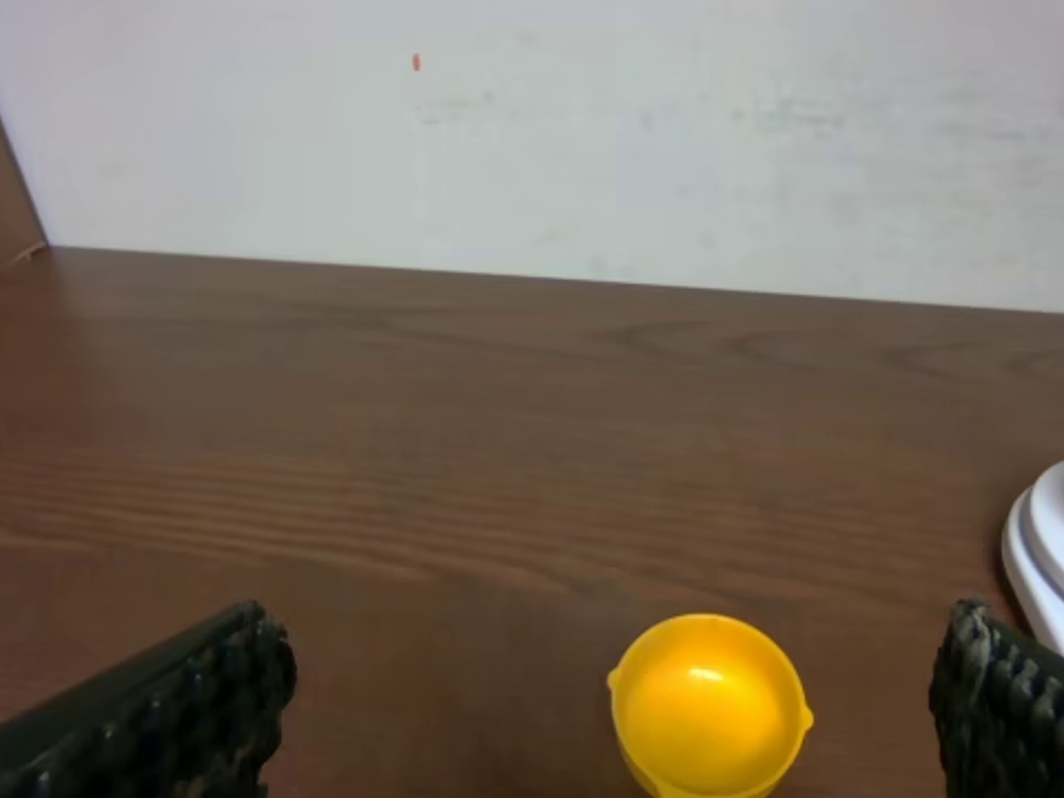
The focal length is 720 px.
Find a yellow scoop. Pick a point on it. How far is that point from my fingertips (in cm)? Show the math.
Where the fingertips would meet: pixel (613, 655), depth ≈ 9.5 cm
Yellow scoop: pixel (712, 717), depth ≈ 26.1 cm
Forward = object depth − fingertip depth = 26.1 − 9.5 = 16.6 cm
Right of the fingertips ≈ 3.4 cm
Down from the fingertips ≈ 8.1 cm
Total distance = √(forward² + right² + down²) = √(16.6² + 3.4² + 8.1²) = 18.8 cm
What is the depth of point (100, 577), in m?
0.313
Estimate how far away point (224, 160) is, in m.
0.585
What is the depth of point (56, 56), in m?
0.552
